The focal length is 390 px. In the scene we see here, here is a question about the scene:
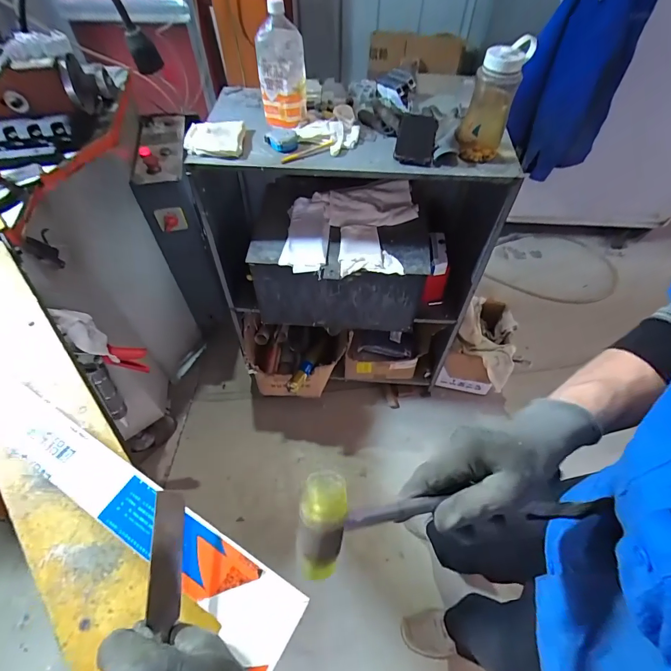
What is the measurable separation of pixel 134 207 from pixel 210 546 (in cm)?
98.6

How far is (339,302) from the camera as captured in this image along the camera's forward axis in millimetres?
1042

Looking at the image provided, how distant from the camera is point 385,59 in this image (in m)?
1.89

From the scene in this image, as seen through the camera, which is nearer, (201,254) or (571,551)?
(571,551)

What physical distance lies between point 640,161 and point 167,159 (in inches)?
71.43

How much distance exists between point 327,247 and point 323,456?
2.497 ft

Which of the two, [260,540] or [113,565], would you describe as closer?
[113,565]

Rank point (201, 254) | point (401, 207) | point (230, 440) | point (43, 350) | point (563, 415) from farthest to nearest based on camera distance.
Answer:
point (230, 440)
point (201, 254)
point (401, 207)
point (43, 350)
point (563, 415)

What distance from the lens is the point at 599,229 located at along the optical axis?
1.99m

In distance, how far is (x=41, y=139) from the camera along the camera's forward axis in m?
0.85

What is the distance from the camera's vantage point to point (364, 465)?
1.32 m

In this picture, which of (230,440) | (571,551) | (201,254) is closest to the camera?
(571,551)

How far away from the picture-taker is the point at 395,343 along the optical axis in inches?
52.96

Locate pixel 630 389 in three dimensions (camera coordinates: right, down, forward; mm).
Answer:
(271, 49, 356)

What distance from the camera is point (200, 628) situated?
0.29 meters

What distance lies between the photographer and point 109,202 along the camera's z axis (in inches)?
38.91

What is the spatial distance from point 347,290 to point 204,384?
36.57 inches

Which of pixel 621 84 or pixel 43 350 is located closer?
pixel 43 350

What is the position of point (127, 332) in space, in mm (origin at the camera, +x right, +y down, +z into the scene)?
(-700, -10, 1305)

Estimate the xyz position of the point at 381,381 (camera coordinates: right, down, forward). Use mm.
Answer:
(179, 177, 1492)

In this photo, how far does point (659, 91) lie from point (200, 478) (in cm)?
207.5

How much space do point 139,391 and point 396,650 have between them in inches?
43.60

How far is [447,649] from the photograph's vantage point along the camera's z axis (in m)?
1.04
